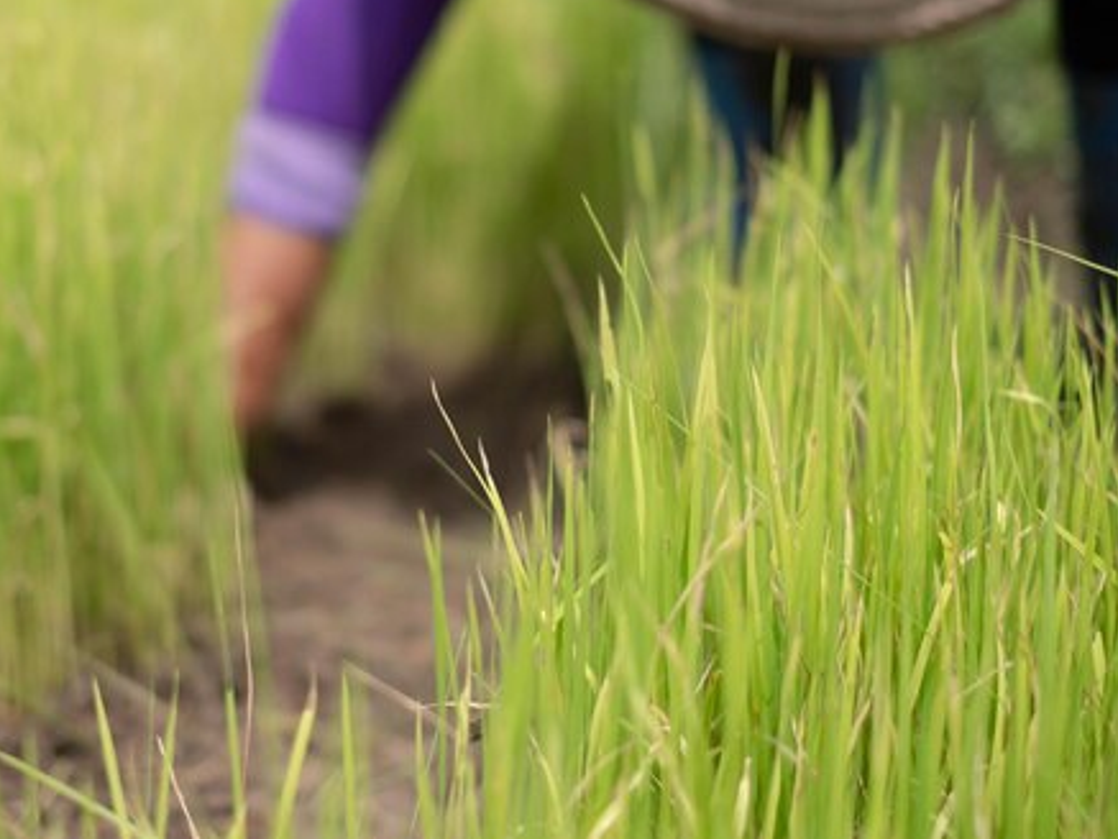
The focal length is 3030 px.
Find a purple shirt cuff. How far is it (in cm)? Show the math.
Position in the image: (298, 175)
Endpoints: (236, 149), (359, 200)
Size in the image = √((359 - 236)² + (200 - 149)²) = 133 px
True size ≈ 10.5 cm
Distance = focal length × true size / size in the image = 3030 × 10.5 / 133 = 239.2 cm
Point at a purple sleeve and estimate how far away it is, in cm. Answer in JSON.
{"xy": [354, 26], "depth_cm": 237.8}
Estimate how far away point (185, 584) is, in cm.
225.3
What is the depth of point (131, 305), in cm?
225.5
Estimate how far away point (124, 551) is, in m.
2.177
